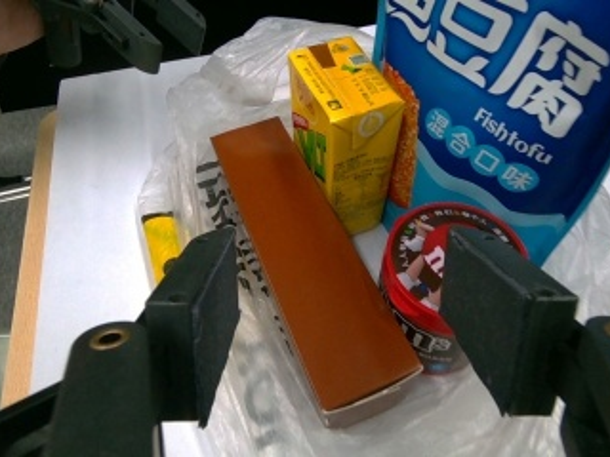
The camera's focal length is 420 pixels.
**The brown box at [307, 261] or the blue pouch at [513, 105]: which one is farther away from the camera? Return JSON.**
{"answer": "brown box"}

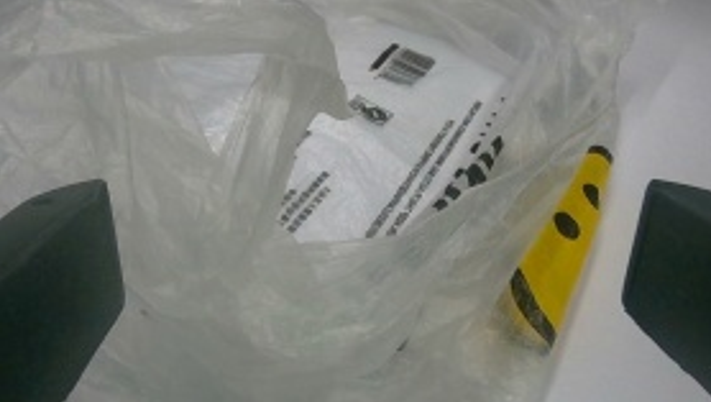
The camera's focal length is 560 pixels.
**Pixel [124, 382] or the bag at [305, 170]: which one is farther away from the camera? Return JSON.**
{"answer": "bag at [305, 170]"}

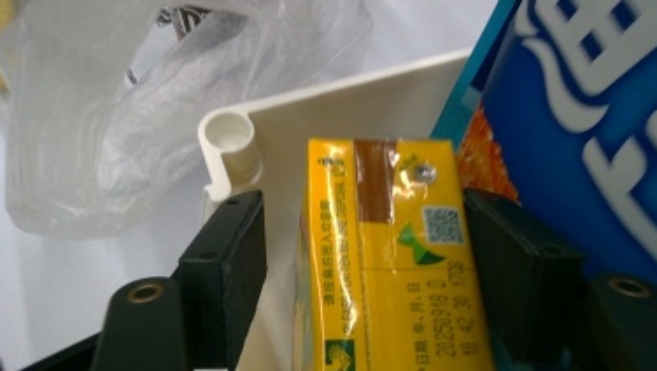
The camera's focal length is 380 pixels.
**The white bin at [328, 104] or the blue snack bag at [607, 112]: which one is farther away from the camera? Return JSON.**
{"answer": "white bin"}

